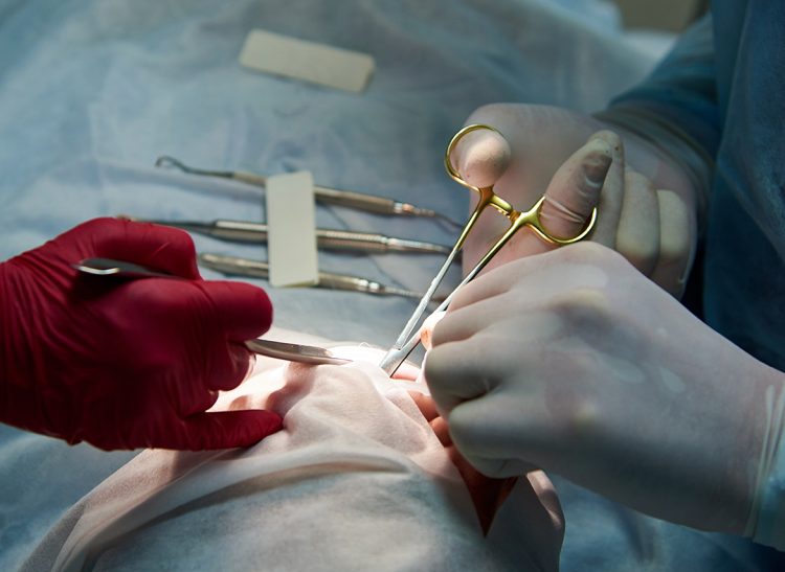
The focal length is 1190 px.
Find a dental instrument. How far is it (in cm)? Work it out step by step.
Position in the image: (322, 236)
Opposite edges: (118, 218), (448, 249)
Size in pixels = sqrt((448 - 118)^2 + (249 - 218)^2) = 331 px
Actual size: about 16.7 cm
Distance from the camera = focal length * actual size / size in pixels = 1190 * 16.7 / 331 = 60.0 cm
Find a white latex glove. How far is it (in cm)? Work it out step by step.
Position in the image: (626, 199)
Opposite edges: (458, 144), (697, 224)
Size in pixels = sqrt((697 - 458)^2 + (224 - 144)^2) = 252 px
Actual size: about 11.3 cm
Distance from the camera = focal length * actual size / size in pixels = 1190 * 11.3 / 252 = 53.4 cm
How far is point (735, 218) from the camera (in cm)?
56.7
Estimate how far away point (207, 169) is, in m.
0.637
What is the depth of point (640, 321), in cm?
44.1
